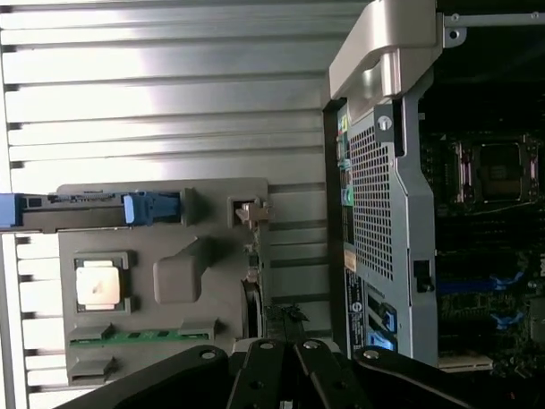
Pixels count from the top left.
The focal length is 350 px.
Prompt: Estimate the camera's range to the gpu at column 252, row 283. A rough figure will do.
Response: 311 mm

Prompt: What is the depth value of the spot at pixel column 523, row 156? A rough figure will do.
Response: 365 mm

Prompt: How far is the spot at pixel column 183, row 274 from me, looking through this camera? A rough figure will do.
Response: 228 mm

Prompt: What's the z-distance of the spot at pixel column 293, row 156 from the camera? A rough figure will do.
Response: 377 mm

Prompt: Verify: the spot at pixel column 86, row 202 has smaller depth from the camera than the spot at pixel column 200, row 91.
Response: Yes

Prompt: Depth of the spot at pixel column 240, row 320 from the viewer? A rough figure will do.
Response: 373 mm

Prompt: Give the depth of the spot at pixel column 46, row 72 relative to the camera. A rough figure will do.
Response: 364 mm

